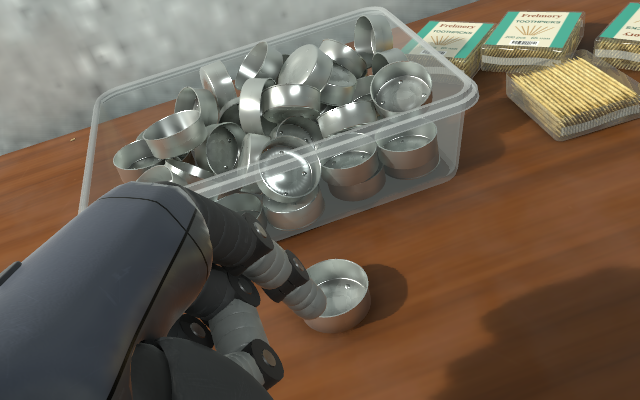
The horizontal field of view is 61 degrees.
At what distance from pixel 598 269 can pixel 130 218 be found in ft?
0.76

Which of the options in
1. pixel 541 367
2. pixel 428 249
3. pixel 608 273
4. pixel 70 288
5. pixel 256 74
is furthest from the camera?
pixel 256 74

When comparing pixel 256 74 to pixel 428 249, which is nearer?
pixel 428 249

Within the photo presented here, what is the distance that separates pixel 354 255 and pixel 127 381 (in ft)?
0.75

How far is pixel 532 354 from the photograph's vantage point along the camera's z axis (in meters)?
0.24

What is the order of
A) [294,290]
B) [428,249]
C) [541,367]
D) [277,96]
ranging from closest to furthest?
[294,290] → [541,367] → [428,249] → [277,96]

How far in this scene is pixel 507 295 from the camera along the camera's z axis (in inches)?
10.48

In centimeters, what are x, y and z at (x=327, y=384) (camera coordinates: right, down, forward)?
(0.3, 8.4, 25.0)

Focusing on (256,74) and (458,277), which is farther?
(256,74)

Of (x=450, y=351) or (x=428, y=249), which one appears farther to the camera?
(x=428, y=249)

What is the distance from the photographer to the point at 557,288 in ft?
0.86

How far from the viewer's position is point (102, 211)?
11.9 cm

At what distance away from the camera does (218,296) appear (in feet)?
0.57

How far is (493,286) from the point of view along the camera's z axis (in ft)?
0.89

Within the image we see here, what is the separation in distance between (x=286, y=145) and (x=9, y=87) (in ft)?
1.04

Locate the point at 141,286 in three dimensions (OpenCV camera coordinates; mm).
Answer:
(-33, 16, 102)

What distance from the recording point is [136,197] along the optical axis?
0.414ft

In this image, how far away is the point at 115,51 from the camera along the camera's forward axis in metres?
0.51

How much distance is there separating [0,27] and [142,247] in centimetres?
45.9

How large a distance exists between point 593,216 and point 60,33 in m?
0.45

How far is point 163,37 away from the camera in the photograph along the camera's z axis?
510mm

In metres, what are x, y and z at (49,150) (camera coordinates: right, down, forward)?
(-0.243, -0.045, 0.493)
